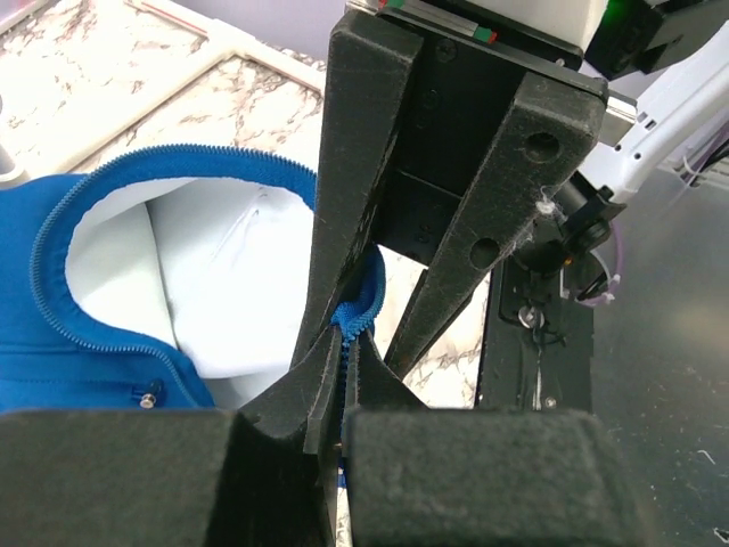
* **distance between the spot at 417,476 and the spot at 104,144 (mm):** 619
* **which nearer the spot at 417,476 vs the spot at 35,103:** spot at 417,476
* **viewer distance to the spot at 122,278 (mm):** 252
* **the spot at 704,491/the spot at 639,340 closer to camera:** spot at 704,491
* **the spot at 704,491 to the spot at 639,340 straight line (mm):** 163
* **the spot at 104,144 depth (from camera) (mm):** 531
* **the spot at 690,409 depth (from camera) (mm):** 487
